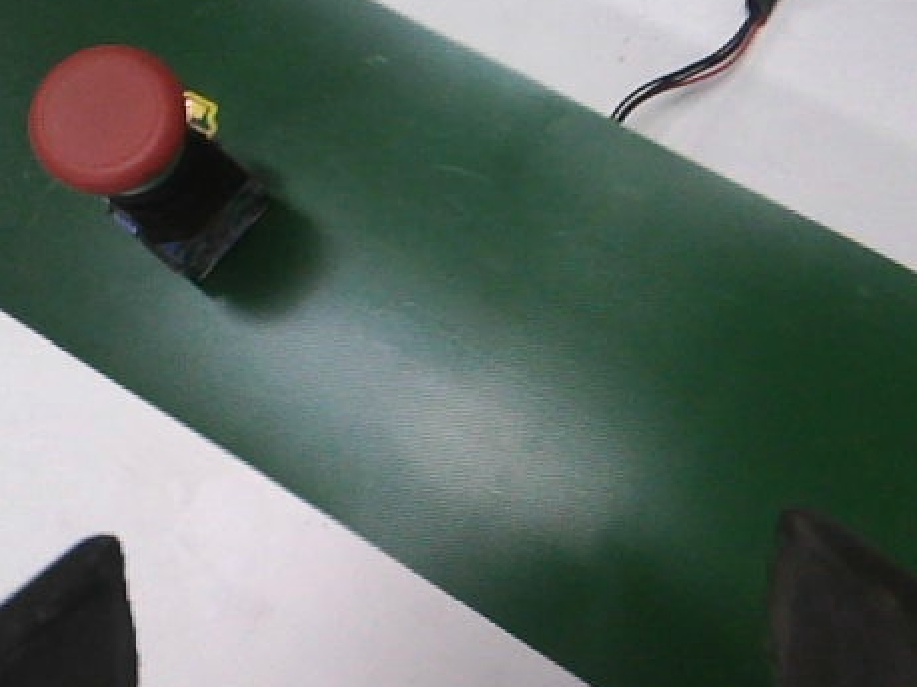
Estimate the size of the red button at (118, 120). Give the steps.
True size ≈ 3.4 cm
Edge pixels: (29, 120), (185, 120)
Size in the image = 185 - 29 = 156 px
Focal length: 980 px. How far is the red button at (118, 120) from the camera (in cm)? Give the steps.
Depth = focal length · true size / size in the image = 980 · 3.4 / 156 = 21.4 cm
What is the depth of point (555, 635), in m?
0.27
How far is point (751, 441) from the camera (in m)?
0.28
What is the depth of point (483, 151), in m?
0.30
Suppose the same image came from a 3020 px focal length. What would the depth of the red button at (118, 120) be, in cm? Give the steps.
Depth = focal length · true size / size in the image = 3020 · 3.4 / 156 = 65.8 cm
